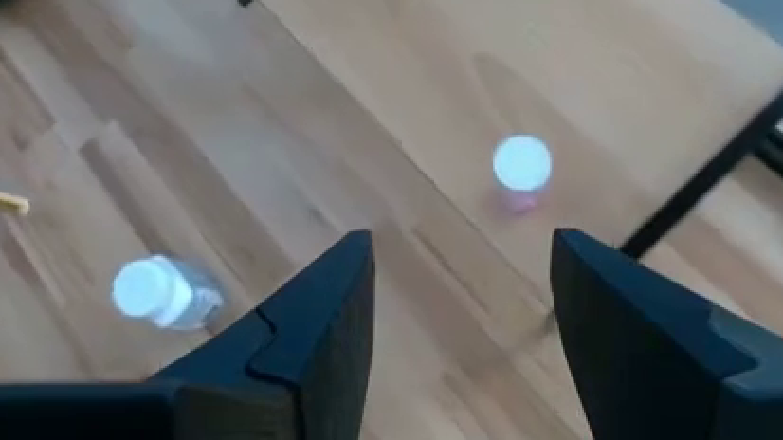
> Would denying that the white cap located at x=522, y=154 is to the right of the white bottle located at x=163, y=293 be a mistake? Return JSON.
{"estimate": "yes"}
> If the image is read out row by row starting from the top, is the white bottle located at x=163, y=293 reached before the white cap located at x=522, y=154? Return JSON.
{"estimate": "no"}
> Packing a shelf left to right in the order shown in the photo, does the white cap located at x=522, y=154 go in after or before the white bottle located at x=163, y=293? Return JSON.
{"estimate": "after"}
> If the robot must push one through a tight opening, which is the safer choice, the white cap located at x=522, y=154 or the white bottle located at x=163, y=293? Return JSON.
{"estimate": "the white cap"}
> If a short strip of tape had to go all the way around its width, which is it more likely to reach around, the white cap located at x=522, y=154 or the white bottle located at x=163, y=293? Return JSON.
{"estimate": "the white cap"}
> If a photographer sorted just the white cap located at x=522, y=154 and the white bottle located at x=163, y=293 into near and far layers, would the white cap located at x=522, y=154 go in the foreground or the background? Return JSON.
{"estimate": "the foreground"}
